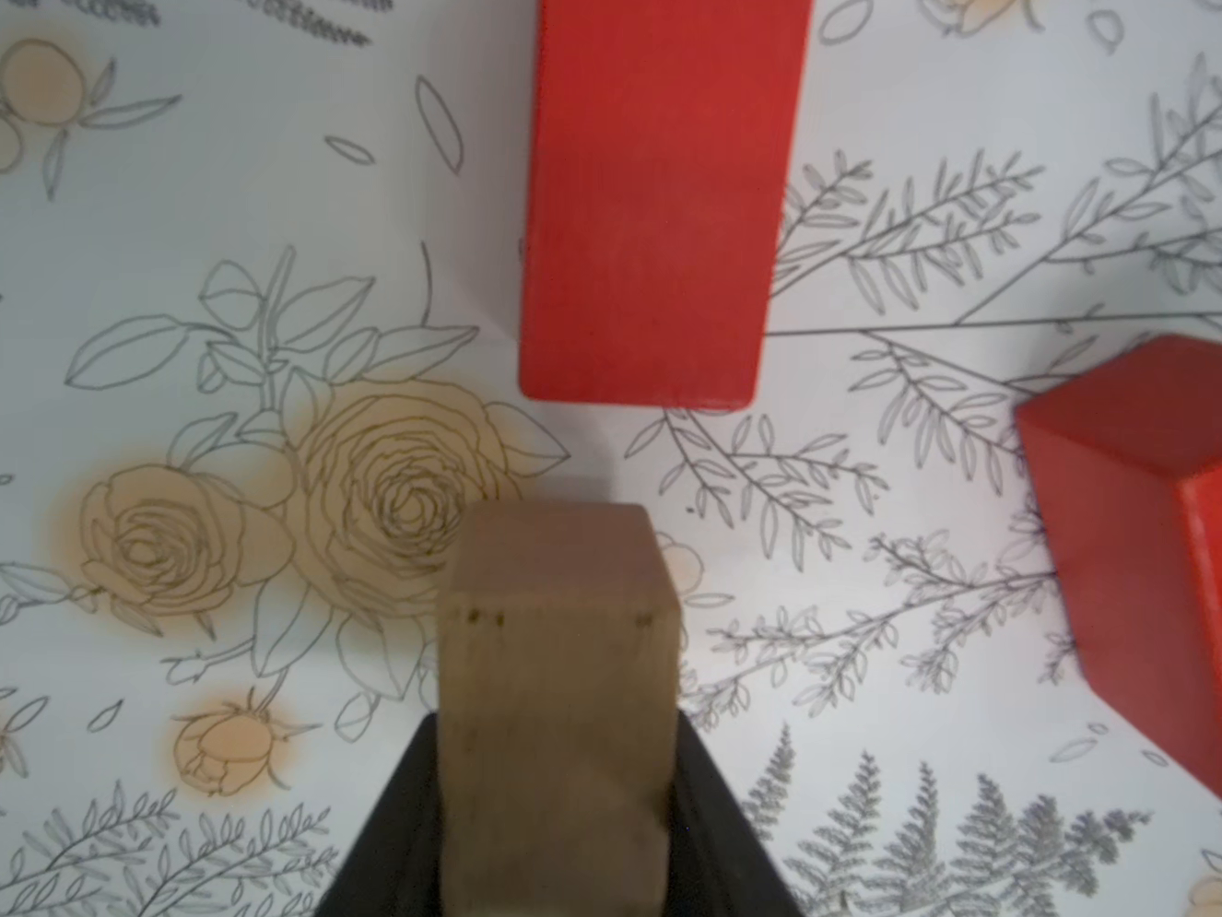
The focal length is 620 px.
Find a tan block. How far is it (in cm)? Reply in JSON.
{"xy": [544, 742], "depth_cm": 7.4}
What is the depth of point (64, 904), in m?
0.122
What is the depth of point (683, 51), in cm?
6.4
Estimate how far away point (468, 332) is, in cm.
9.9
